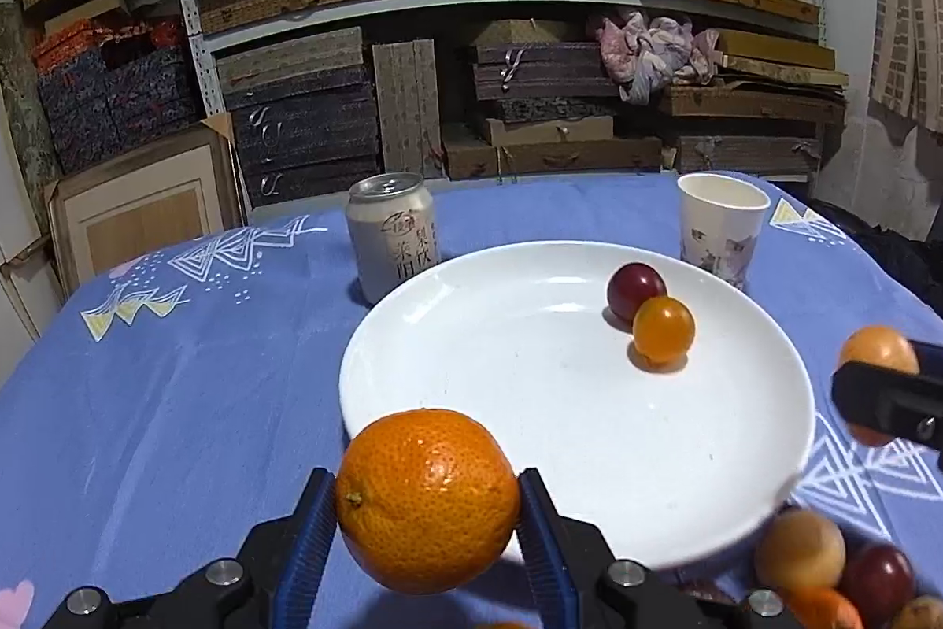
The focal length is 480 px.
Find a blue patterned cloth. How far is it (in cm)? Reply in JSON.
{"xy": [156, 395], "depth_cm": 31.0}
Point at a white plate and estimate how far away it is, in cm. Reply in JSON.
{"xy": [510, 395], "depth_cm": 26.1}
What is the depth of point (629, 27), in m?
0.987
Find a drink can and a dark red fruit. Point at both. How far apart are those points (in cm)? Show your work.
Drink can: pixel (392, 246), depth ≈ 32.4 cm
Dark red fruit: pixel (636, 289), depth ≈ 27.5 cm
Offset in the image plane ≈ 15.6 cm
Depth offset = 32.4 - 27.5 = 4.9 cm
Total distance = sqrt(offset in the image plane^2 + depth offset^2) = sqrt(15.6^2 + 4.9^2) = 16.4 cm
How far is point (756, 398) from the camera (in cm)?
21.9
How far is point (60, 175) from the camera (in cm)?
117.3
